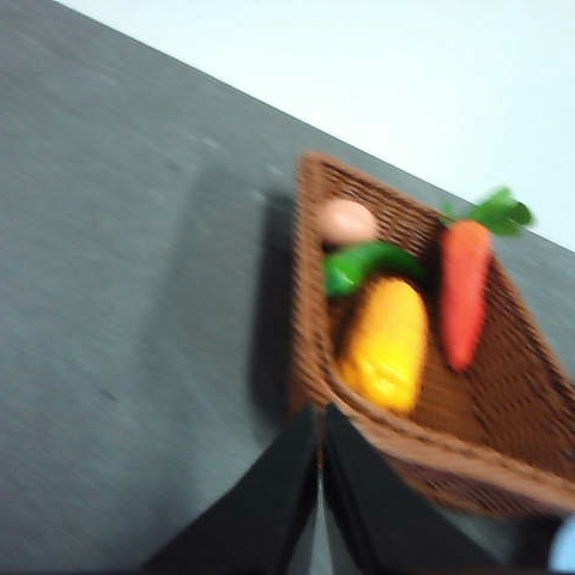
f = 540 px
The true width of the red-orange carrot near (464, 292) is 3.4 centimetres.
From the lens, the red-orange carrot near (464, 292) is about 42.5 centimetres away.
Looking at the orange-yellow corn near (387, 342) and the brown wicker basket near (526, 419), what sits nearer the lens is the orange-yellow corn.
